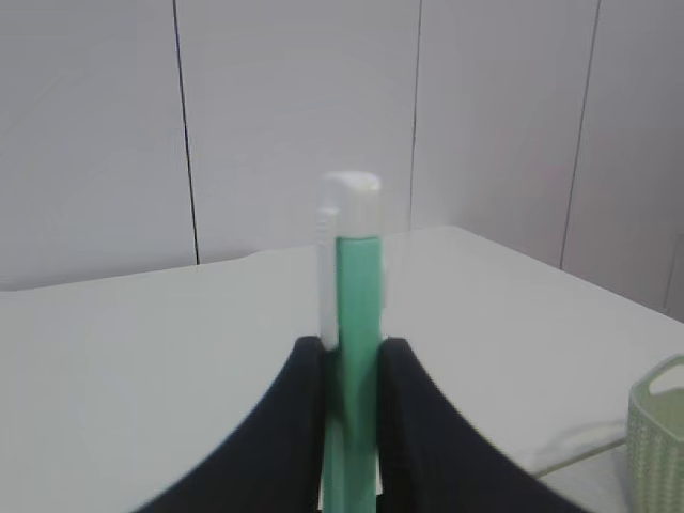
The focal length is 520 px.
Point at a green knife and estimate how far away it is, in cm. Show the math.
Pixel: (358, 354)
Endpoints: (322, 341), (380, 342)
Apparent size = sqrt((380 - 322)^2 + (342 - 341)^2) = 58 px
Real size ≈ 1.3 cm
Depth = focal length * real size / apparent size = 520 * 1.3 / 58 = 11.7 cm
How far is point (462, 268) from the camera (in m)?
0.809
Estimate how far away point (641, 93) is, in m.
1.142
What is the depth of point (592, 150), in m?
1.134
